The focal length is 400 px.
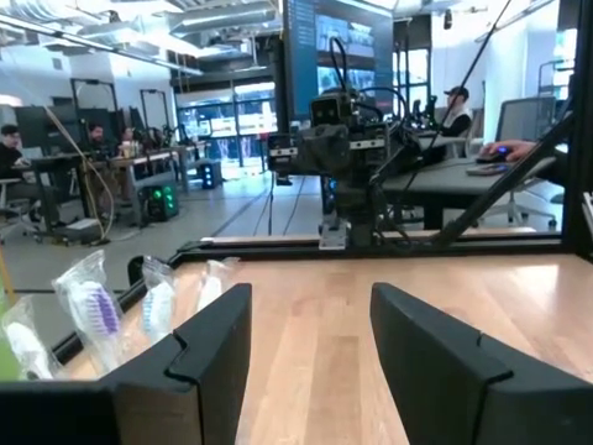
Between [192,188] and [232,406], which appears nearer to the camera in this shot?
[232,406]

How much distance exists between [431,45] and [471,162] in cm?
389.8

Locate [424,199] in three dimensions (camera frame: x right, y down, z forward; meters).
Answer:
(0.336, -0.061, 1.082)

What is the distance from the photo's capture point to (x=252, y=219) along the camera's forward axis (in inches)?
163.64

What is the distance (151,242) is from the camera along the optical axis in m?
3.909

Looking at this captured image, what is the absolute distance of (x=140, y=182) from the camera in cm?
469.4

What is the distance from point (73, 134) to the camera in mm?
4302

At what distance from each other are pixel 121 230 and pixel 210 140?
174.7 centimetres

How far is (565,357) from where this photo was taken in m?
0.422

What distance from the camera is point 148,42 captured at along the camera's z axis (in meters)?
4.997

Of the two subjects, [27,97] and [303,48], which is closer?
[303,48]

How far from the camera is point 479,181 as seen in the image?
42.47 inches

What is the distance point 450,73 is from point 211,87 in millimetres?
3006

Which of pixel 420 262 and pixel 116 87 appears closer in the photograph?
pixel 420 262

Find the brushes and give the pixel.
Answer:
(109, 309)

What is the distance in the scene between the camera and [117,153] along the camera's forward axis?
15.119ft

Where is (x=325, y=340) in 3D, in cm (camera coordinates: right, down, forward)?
(3.4, 14.2, 48.3)

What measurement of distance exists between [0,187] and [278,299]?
5.158 m
